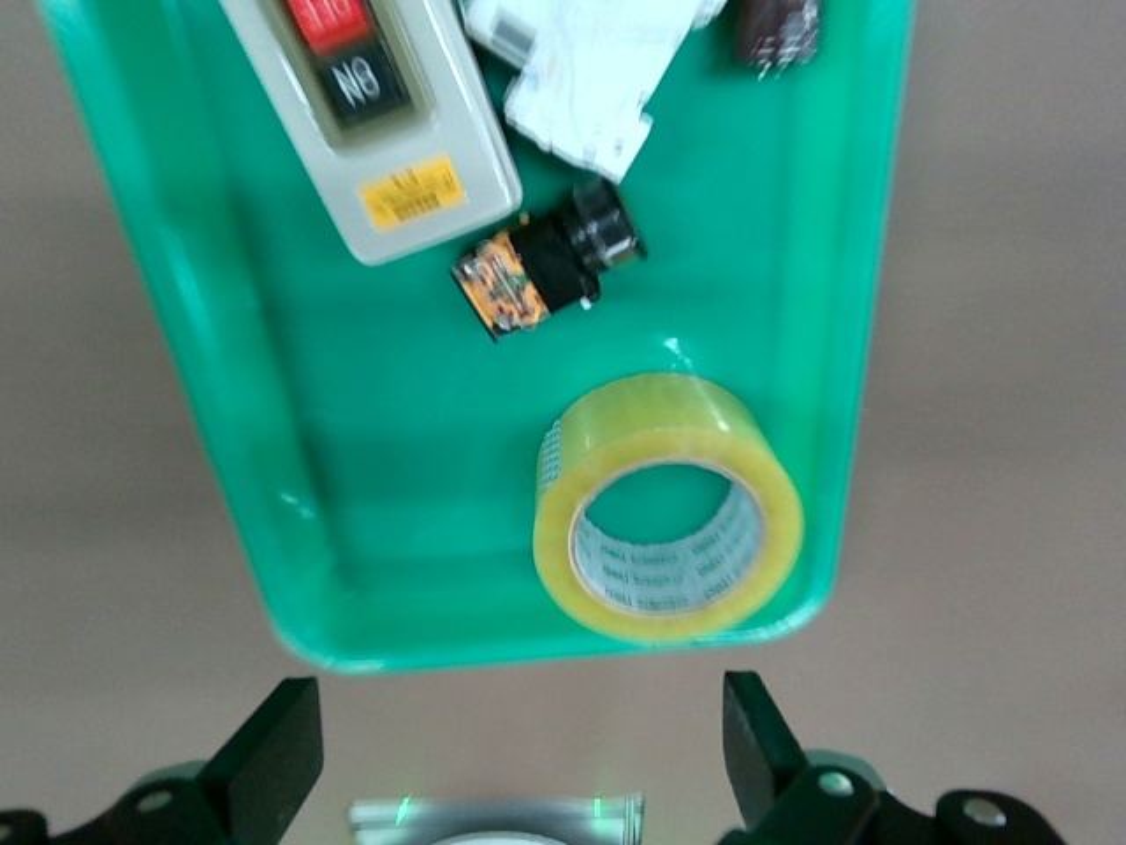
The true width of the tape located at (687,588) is 0.107 meters.
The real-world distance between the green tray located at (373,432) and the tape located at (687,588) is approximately 0.158 meters.
